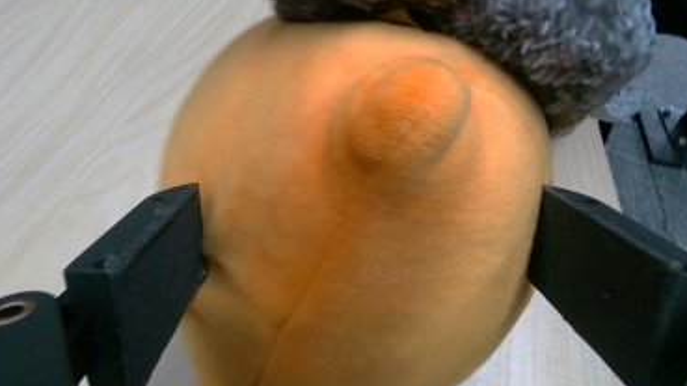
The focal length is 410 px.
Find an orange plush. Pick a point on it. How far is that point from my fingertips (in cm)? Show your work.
Where the fingertips would meet: pixel (364, 206), depth ≈ 11.4 cm
Orange plush: pixel (358, 144), depth ≈ 7.2 cm
Ahead = object depth - fingertip depth = 7.2 - 11.4 = -4.2 cm
Right of the fingertips ≈ -0.4 cm
Down from the fingertips ≈ -1.4 cm
Distance = sqrt(ahead^2 + right^2 + down^2) = sqrt((-4.2)^2 + (-0.4)^2 + (-1.4)^2) = 4.4 cm
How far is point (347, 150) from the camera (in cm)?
7.4
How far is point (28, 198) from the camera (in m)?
0.190
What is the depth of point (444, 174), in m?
0.074
